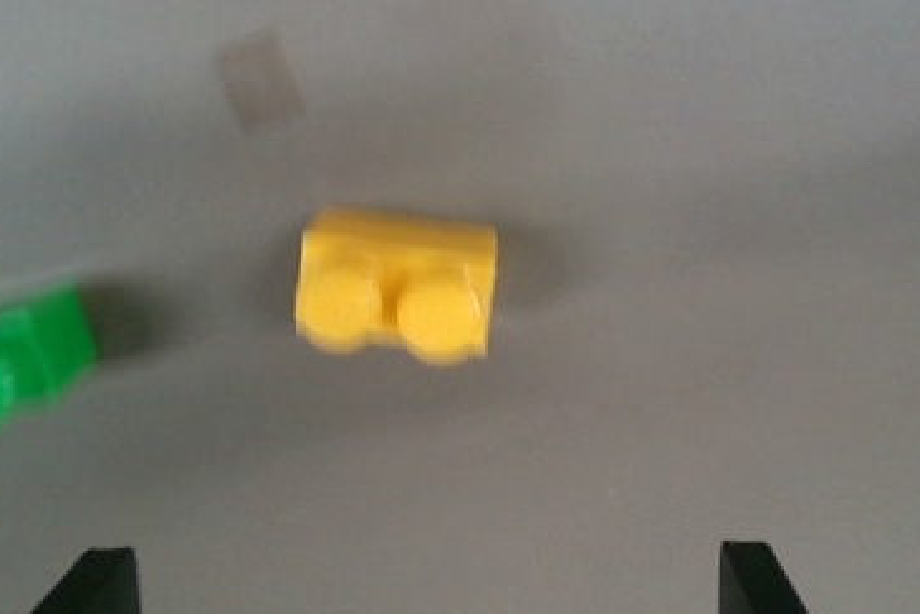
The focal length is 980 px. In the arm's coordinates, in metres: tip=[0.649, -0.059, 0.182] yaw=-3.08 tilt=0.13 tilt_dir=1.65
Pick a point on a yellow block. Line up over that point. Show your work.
Yellow block: pixel (395, 281)
Spot straight below the gripper: (460, 294)
Error right in the image ≈ -0.021 m
Error up in the image ≈ 0.000 m
Image right, in the arm's axes = (cos(yaw), sin(yaw)) = (cos(-3.08), sin(-3.08)) = (-0.998, -0.062)
Image up, in the arm's axes = (-sin(yaw), cos(yaw)) = (0.062, -0.998)
Move = error right * image right + error up * image up = -0.021 * (-0.998, -0.062) + 0.000 * (0.062, -0.998) = (0.021, 0.001) m
New position = tip + move = (0.649, -0.059) + (0.021, 0.001) = (0.670, -0.058) m
Distance to move = sqrt(0.021^2 + 0.001^2) = 0.021 m
Lined up already (within 0.02 m)? 0.021 >= 0.02, so no
